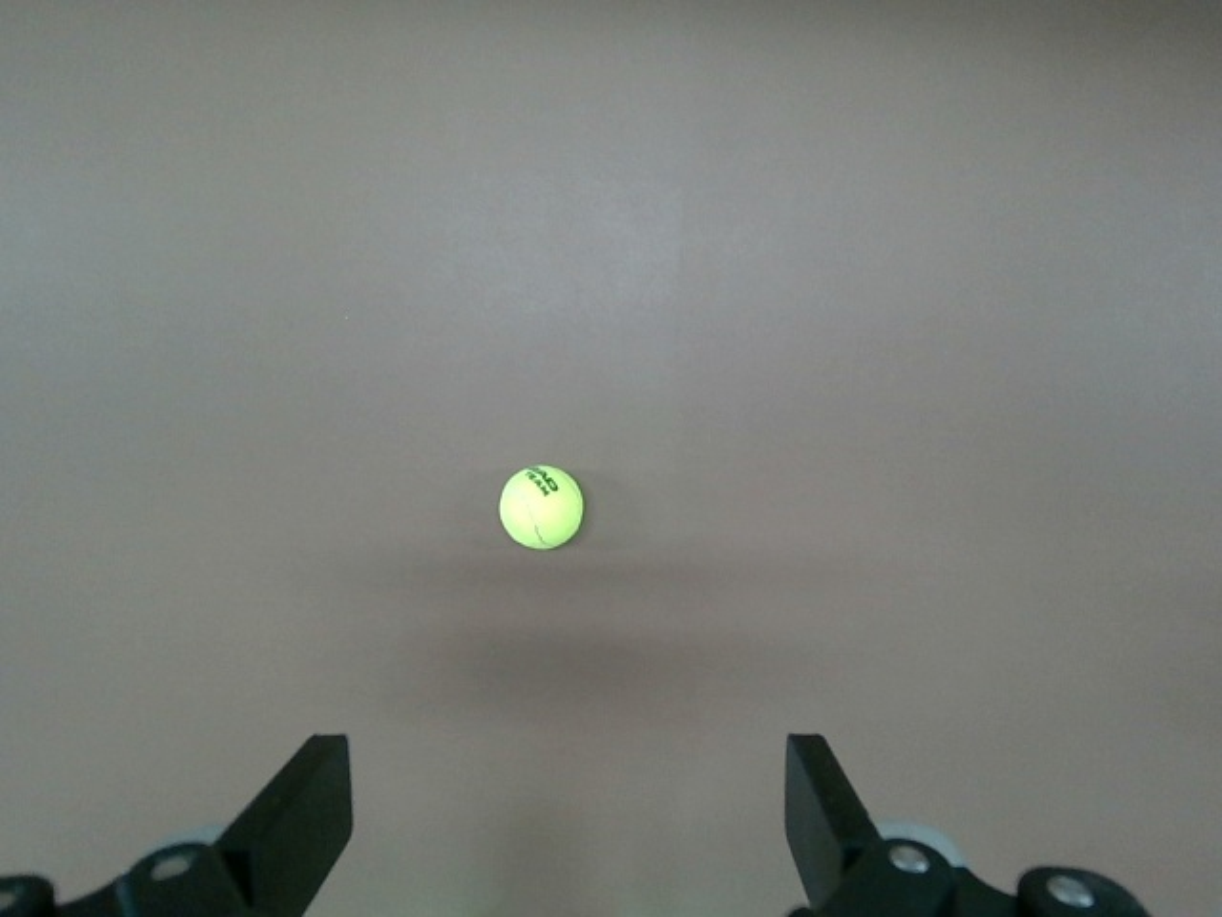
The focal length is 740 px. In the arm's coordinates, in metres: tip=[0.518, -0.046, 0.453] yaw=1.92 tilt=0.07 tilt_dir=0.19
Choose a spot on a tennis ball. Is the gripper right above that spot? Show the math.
Tennis ball: pixel (541, 497)
Spot straight below the gripper: (610, 458)
Gap right in the image ≈ -0.052 m
Gap up in the image ≈ -0.022 m
Image right, in the arm's axes = (cos(yaw), sin(yaw)) = (cos(1.92), sin(1.92)) = (-0.342, 0.940)
Image up, in the arm's axes = (-sin(yaw), cos(yaw)) = (-0.940, -0.342)
Move = gap right * image right + gap up * image up = -0.052 * (-0.342, 0.940) + (-0.022) * (-0.940, -0.342) = (0.038, -0.041) m
New position = tip + move = (0.518, -0.046) + (0.038, -0.041) = (0.556, -0.087) m
Length of the move = sqrt(0.038^2 + (-0.041)^2) = 0.056 m
Lined up (within 0.02 m)? 0.056 >= 0.02, so no
